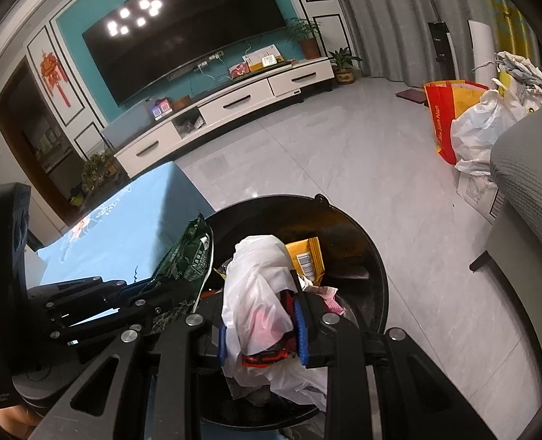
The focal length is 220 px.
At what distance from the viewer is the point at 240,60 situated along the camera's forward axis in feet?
5.25

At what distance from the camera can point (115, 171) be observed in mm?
1641

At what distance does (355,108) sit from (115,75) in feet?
6.57

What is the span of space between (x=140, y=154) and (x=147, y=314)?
1.89 m

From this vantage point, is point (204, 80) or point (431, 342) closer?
point (431, 342)

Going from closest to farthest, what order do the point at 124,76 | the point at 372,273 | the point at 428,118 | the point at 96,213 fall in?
the point at 372,273 → the point at 96,213 → the point at 428,118 → the point at 124,76

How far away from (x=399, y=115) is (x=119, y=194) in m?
1.50

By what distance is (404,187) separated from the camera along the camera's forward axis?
72.7 centimetres

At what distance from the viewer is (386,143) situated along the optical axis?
0.95 meters

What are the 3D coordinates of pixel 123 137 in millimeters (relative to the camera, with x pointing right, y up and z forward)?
(-1273, 723, 1521)

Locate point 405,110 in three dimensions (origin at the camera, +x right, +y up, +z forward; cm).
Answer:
(90.3, 73.0, 114.6)

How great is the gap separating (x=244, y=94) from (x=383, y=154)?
1207 mm

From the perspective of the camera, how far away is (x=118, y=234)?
329mm

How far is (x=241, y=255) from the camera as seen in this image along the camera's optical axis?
0.10 meters

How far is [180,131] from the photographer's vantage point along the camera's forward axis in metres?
1.64

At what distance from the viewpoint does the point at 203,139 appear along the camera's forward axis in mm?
1745

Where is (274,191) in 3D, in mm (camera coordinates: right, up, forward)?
(14, 124, 974)

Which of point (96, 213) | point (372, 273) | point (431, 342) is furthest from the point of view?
point (96, 213)

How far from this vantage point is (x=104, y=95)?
1368 mm

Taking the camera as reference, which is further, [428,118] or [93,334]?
[428,118]

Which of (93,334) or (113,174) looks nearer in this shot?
(93,334)

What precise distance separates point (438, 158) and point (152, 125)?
1940mm

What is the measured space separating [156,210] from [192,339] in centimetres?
31.3
